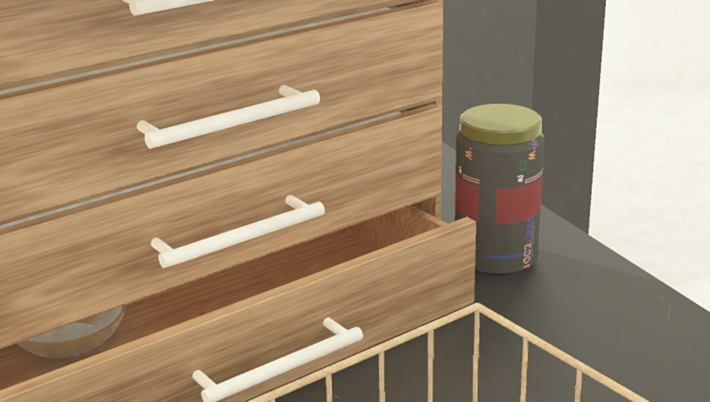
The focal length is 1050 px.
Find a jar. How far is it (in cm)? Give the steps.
Position in the image: (501, 184)
Edge pixels: (497, 275), (500, 104)
Size in pixels = √((500 - 497)² + (275 - 104)²) = 171 px
True size ≈ 16.5 cm
Depth = focal length · true size / size in pixels = 1050 · 16.5 / 171 = 101.3 cm
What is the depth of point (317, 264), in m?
1.041
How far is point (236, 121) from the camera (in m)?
0.760
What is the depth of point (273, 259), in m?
1.053
